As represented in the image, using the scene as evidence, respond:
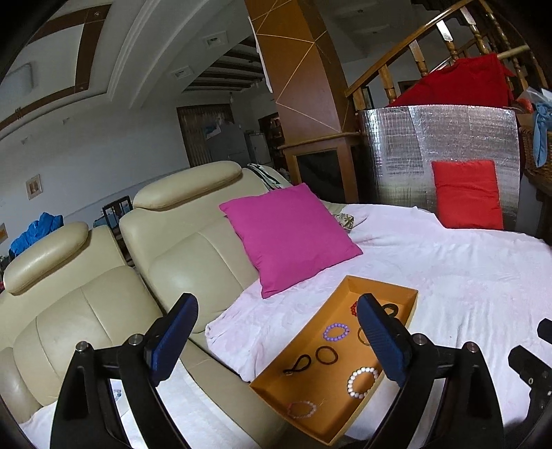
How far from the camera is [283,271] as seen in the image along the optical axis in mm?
636

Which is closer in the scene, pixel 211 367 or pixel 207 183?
pixel 211 367

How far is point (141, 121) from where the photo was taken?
3.083m

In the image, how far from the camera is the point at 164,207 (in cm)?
70.7

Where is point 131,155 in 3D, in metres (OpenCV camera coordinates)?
(-2.693, -1.531, 3.090)

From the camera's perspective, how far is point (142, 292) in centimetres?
62.6

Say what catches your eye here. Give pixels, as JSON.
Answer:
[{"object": "cream sofa", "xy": [86, 311]}]

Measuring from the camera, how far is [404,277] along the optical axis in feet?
1.726

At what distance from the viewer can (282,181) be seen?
113.2 cm

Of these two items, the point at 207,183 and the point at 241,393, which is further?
the point at 207,183

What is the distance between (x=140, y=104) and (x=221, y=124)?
1.836 m

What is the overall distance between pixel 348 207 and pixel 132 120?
4.251 metres

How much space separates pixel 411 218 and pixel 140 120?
4.531 m

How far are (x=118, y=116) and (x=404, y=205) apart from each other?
15.095 feet

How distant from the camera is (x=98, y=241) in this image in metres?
0.628

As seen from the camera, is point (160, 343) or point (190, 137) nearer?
point (160, 343)

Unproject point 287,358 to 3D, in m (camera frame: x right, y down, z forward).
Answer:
(0.026, 0.249, 0.386)

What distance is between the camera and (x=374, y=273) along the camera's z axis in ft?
1.943
